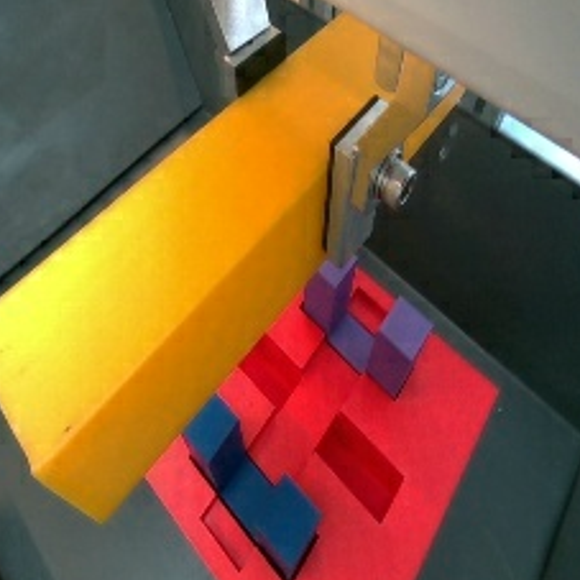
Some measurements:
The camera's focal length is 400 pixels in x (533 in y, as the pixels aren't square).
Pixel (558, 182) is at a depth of 11.5 in.
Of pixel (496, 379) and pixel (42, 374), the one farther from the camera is pixel (496, 379).
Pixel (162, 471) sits 12.0 in from the camera.
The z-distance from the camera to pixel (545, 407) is 15.4 in.
